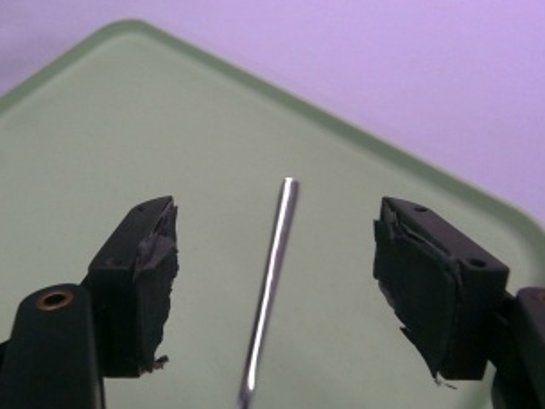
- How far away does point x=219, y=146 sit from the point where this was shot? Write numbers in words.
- Twenty-six centimetres.
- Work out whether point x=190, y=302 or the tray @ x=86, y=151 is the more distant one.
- The tray @ x=86, y=151.
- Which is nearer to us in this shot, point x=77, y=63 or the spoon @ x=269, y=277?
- The spoon @ x=269, y=277.
